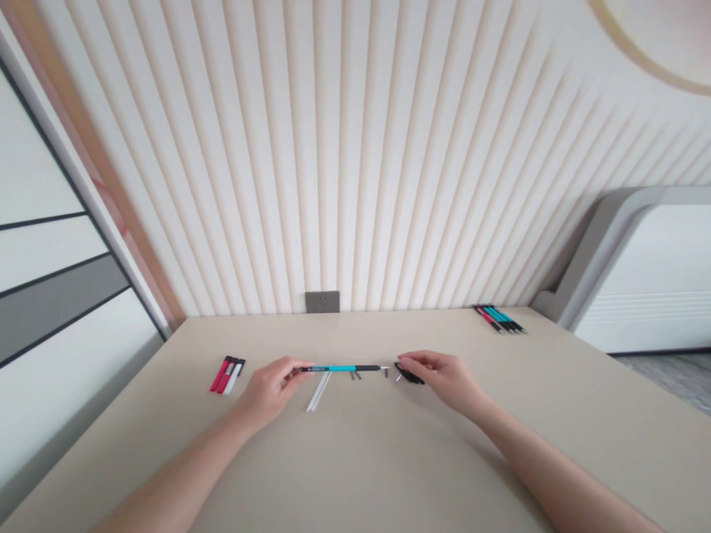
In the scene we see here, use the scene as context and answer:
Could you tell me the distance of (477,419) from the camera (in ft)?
1.07

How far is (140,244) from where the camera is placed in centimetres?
44.2

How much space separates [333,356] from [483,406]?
0.830 ft

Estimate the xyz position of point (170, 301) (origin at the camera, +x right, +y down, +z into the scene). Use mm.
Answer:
(-460, 116, 539)

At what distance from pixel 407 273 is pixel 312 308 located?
272mm

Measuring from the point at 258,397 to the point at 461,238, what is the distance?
1.819 feet

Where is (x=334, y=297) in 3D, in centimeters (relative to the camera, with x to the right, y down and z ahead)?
(-5.4, 10.5, 59.8)

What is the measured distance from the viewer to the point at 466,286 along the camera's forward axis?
2.184 ft

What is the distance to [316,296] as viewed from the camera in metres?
0.59

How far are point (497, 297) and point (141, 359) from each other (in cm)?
89.1

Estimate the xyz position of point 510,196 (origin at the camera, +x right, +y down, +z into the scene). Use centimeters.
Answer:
(32.2, -19.6, 52.4)

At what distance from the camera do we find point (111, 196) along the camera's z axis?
0.37m

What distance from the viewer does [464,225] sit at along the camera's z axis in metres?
0.55

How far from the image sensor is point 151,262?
0.47 metres

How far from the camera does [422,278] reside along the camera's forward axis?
0.63 metres

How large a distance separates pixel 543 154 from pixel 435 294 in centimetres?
44.2

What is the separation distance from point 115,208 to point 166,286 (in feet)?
0.79

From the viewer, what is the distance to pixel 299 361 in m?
0.35
